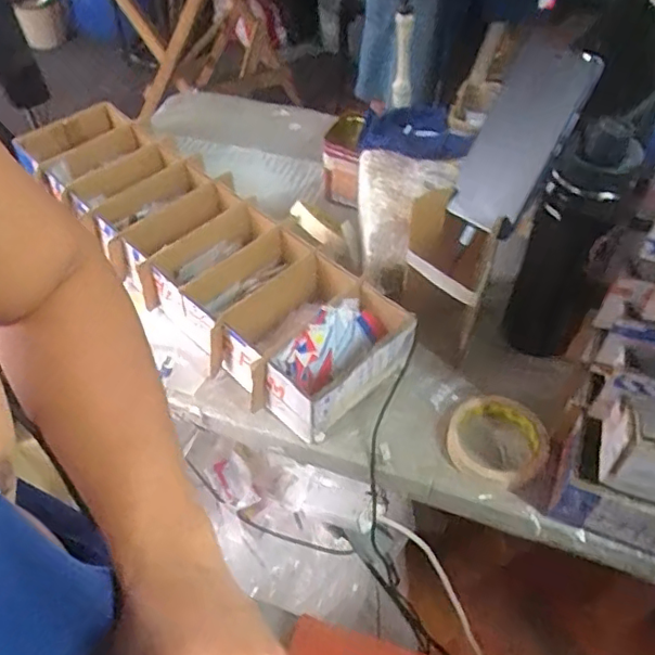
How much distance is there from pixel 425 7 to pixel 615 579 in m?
1.363

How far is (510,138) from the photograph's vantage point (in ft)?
3.509

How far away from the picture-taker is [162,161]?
89.0 cm

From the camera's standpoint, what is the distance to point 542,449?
0.622 m

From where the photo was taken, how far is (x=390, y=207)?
2.341ft

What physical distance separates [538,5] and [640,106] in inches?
35.98

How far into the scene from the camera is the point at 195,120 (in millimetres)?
1160

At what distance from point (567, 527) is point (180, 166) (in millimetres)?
665

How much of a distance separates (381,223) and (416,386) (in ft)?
0.627

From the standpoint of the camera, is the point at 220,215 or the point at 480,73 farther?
the point at 480,73

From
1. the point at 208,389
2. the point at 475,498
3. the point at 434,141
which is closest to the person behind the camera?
the point at 475,498

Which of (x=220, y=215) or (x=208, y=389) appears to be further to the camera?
(x=220, y=215)

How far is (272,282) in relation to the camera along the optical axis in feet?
2.522

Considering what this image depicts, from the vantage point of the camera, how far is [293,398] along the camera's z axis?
61.2cm

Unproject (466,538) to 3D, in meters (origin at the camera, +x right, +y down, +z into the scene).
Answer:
(0.322, 0.488, 1.426)

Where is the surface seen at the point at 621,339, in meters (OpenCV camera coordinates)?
(0.258, 0.011, 0.539)

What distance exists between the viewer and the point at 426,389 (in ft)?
2.228

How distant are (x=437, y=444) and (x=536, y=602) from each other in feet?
3.107

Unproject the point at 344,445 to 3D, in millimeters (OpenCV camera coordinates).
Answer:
(17, 121, 629)

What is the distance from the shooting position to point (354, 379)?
0.612m

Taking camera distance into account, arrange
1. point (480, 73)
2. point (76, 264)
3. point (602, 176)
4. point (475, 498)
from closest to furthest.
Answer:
point (76, 264)
point (602, 176)
point (475, 498)
point (480, 73)

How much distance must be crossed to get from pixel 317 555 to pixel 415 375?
1.082 feet

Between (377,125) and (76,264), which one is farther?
(377,125)
